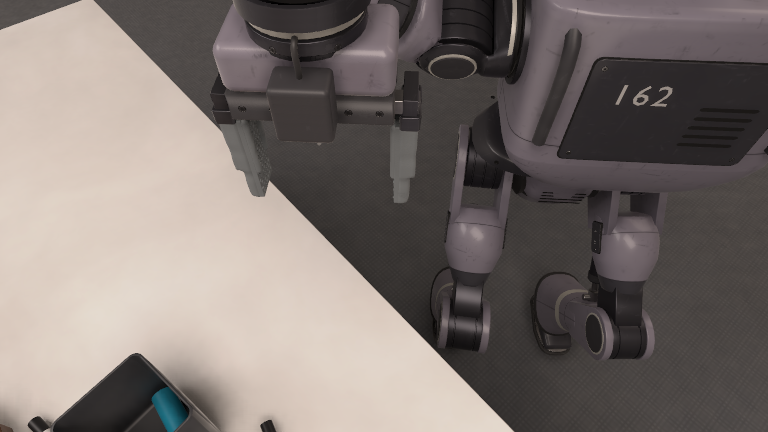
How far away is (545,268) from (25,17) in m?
2.693

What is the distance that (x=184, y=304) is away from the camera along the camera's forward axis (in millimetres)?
661

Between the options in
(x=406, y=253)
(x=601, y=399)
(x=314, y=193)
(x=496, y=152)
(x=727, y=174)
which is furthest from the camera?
(x=314, y=193)

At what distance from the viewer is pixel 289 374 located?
1.982ft

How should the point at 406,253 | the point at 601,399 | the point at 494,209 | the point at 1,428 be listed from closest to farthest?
the point at 1,428 < the point at 494,209 < the point at 601,399 < the point at 406,253

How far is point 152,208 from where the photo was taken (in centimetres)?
75.8

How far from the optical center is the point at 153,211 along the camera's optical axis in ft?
2.475

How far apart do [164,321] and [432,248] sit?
3.465 ft

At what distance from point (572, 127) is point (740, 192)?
1567mm

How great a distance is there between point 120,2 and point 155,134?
2.106 meters

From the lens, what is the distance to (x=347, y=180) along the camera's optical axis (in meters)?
1.775

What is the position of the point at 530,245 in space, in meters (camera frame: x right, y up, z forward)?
(0.483, -0.097, 1.607)

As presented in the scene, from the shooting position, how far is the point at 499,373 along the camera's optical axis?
1356 millimetres

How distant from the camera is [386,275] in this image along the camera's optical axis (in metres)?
1.541

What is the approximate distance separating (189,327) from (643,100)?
2.018ft

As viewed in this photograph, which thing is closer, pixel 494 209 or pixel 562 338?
pixel 494 209

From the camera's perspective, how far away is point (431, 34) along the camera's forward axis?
1.740ft

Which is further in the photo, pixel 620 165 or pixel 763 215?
pixel 763 215

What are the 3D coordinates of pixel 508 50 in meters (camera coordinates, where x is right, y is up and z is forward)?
(0.141, 0.187, 0.552)

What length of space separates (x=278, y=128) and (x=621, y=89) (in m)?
0.420

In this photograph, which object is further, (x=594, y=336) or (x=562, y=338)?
(x=562, y=338)

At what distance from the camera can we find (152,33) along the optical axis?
232.3 centimetres

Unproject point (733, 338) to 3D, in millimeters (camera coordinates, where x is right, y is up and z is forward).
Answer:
(1015, -356, 1416)
